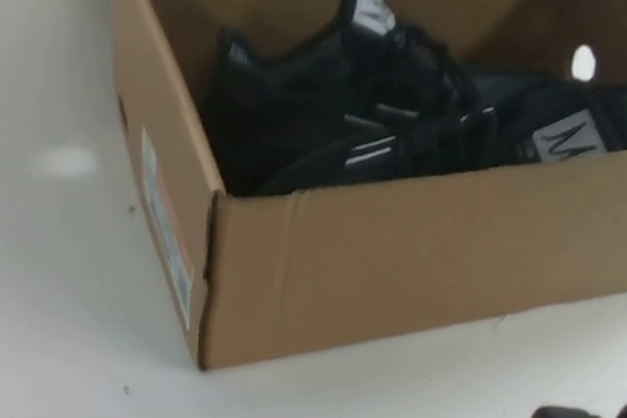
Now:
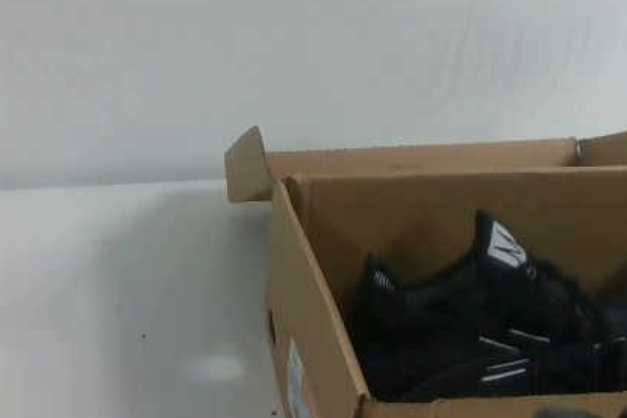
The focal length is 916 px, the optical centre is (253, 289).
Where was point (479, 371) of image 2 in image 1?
[343, 153]
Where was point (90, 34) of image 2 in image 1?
out of view
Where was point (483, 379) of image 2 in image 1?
[347, 161]
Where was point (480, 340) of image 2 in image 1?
[345, 118]
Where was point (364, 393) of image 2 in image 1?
[218, 188]
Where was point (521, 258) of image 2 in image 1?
[389, 23]
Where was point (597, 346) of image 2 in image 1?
[464, 118]
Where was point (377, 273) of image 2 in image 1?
[233, 48]
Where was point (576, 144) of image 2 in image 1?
out of view
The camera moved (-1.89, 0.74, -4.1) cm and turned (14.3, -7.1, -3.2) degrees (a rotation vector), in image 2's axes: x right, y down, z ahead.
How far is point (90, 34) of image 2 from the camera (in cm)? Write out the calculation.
In image 1: out of view, so can't triangulate
Estimated depth ≈ 75.0 cm
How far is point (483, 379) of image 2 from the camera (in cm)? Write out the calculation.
In image 1: (347, 161)
Lens distortion: small
With the camera's turn undone = (347, 161) rotated by (-14.3, 7.1, 3.2) degrees = (465, 400)
Parallax in y = 400 - 379 = 21 px
Pixels from centre = 400 - 289 = 111 px
Depth = (focal length * move down - pixels from centre * move ahead) / parallax = (916 * 0.74 - 111 * (-4.1)) / 21 = (677.84 - (-455.1)) / 21 = 1132.94 / 21 = 53.9 cm
